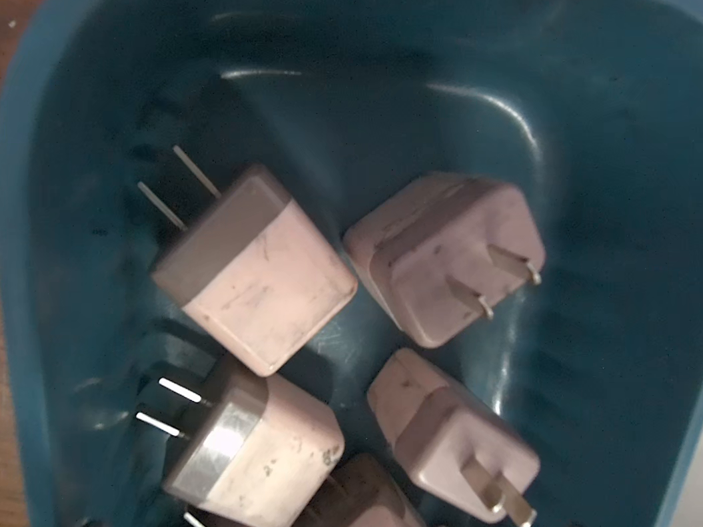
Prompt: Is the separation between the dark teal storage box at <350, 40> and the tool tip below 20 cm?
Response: Yes

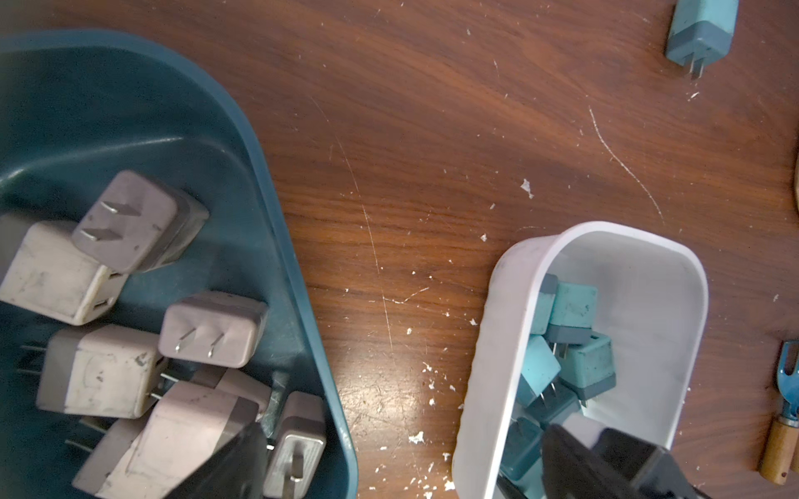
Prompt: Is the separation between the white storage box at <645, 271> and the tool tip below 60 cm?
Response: Yes

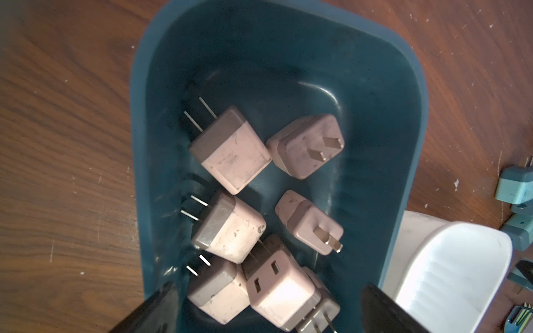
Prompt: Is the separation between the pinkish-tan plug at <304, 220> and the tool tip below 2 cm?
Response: No

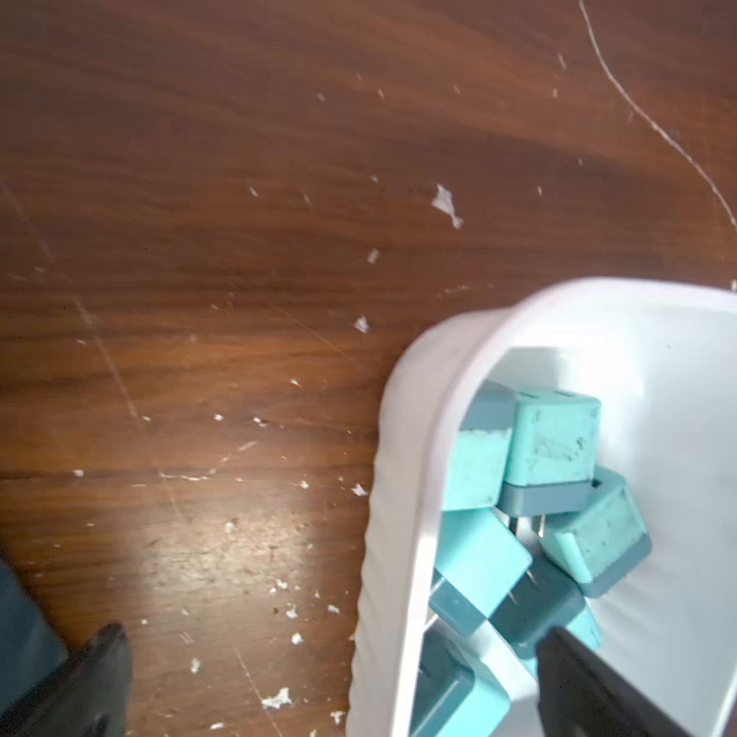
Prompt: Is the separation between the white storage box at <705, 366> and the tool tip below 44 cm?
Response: Yes

